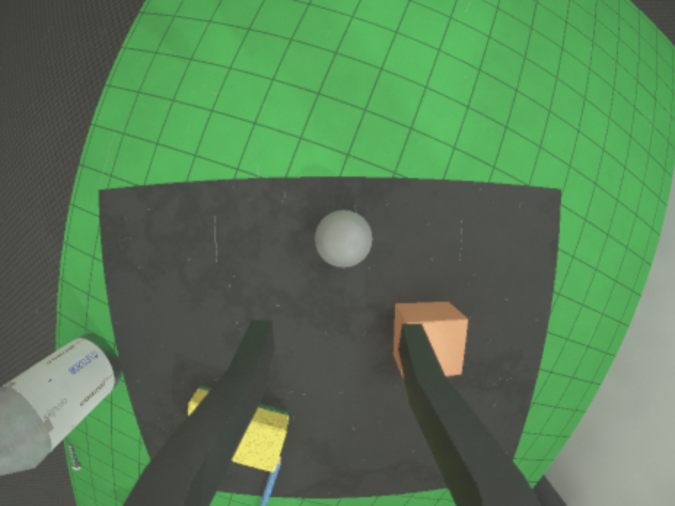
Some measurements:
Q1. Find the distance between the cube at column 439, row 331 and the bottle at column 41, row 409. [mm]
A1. 296

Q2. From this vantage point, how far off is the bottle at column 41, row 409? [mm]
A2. 156

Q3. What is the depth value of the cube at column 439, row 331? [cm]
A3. 22.1

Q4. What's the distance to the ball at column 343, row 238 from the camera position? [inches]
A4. 8.5

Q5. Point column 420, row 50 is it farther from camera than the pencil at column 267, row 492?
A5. no

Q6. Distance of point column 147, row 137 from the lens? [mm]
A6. 238

